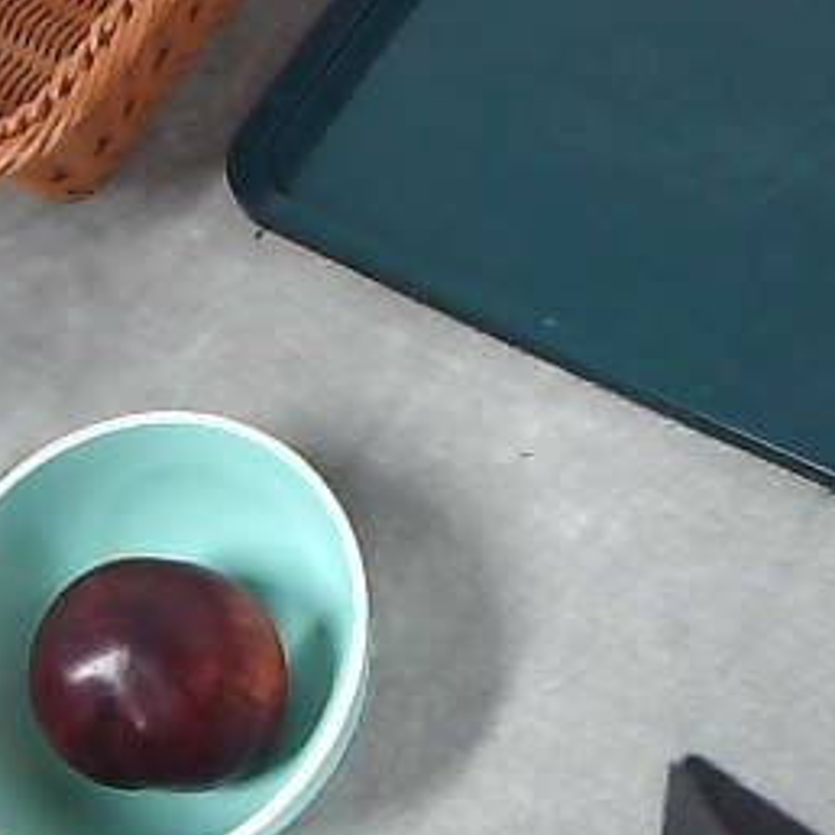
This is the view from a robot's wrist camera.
Prompt: Could a hand that only just wraps around the tray at 762,173 manage to wrap around the plum?
Response: yes

Prompt: If the left arm grips the tray at 762,173 across its width and the right arm grips the plum the same way, which arm's gripper is open wider, right arm or left arm?
Response: left arm

Prompt: Suppose the image were accidentally flipped top-to-bottom. On which side of centre would the plum then be, right or left?
Response: left

